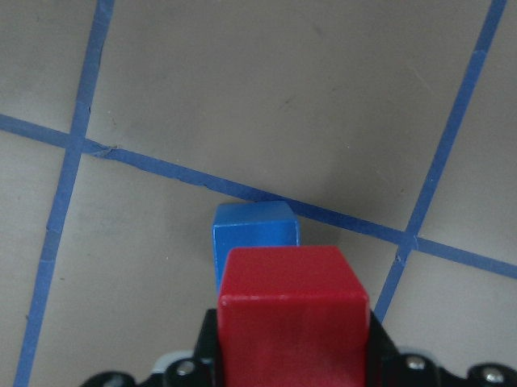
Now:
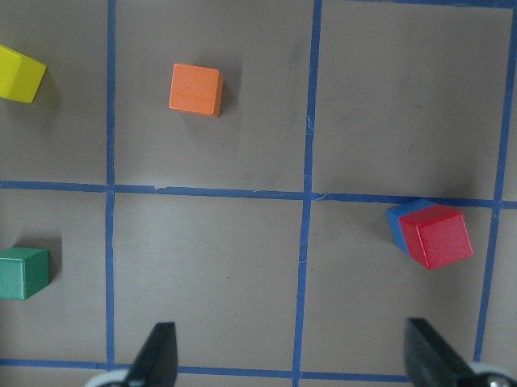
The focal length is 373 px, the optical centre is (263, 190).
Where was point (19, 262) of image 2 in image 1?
out of view
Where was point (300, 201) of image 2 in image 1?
[61, 151]
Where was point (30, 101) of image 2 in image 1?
out of view
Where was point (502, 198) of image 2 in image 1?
[420, 233]
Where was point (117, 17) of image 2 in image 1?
out of view
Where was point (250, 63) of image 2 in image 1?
out of view
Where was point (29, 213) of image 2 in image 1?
out of view
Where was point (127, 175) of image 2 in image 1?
out of view
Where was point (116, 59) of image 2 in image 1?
out of view
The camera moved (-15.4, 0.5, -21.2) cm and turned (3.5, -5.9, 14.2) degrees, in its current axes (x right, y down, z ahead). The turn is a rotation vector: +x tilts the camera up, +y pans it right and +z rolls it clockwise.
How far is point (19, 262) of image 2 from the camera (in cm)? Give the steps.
Same point in image 1: out of view, so can't triangulate
Depth by eye ≈ 42.7 cm
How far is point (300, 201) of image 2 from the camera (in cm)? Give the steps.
Same point in image 1: (61, 151)
Lens distortion: small
Without the rotation = (61, 151) rotated by (-3.5, 5.9, -14.2) degrees = (108, 219)
Shift in x = 108 − 300 = -192 px
Pixels from centre = 108 − 263 = -155 px
Depth = (focal length × move right − pixels from centre × move ahead) / shift = (373 × (-15.4) − (-155) × (-21.2)) / (-192) = (-5744.2 − 3286) / (-192) = -9030.2 / (-192) = 47.0 cm
